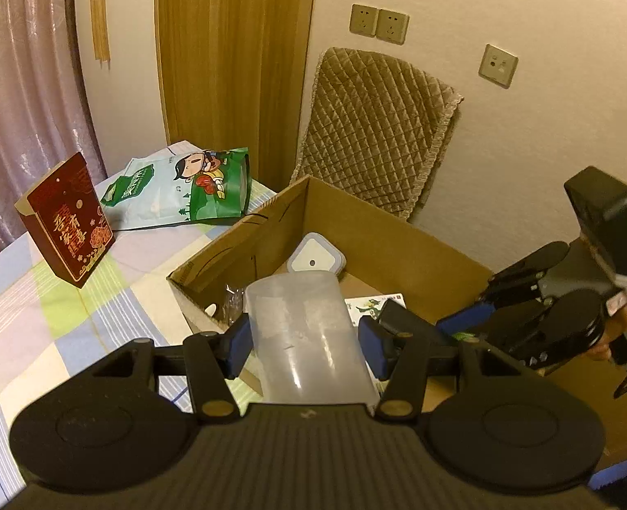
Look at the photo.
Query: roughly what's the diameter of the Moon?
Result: The Moon is about 3,474 km across.
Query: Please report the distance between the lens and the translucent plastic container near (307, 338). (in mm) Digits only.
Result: 129
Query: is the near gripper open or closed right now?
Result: It's partly open, with a finger on each side of a translucent container.
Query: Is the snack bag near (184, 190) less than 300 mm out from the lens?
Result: no
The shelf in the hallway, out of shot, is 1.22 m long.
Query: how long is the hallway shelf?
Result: The hallway shelf is 1.22 m long.
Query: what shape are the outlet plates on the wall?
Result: They're roughly square.
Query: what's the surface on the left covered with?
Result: Pastel checked tablecloth
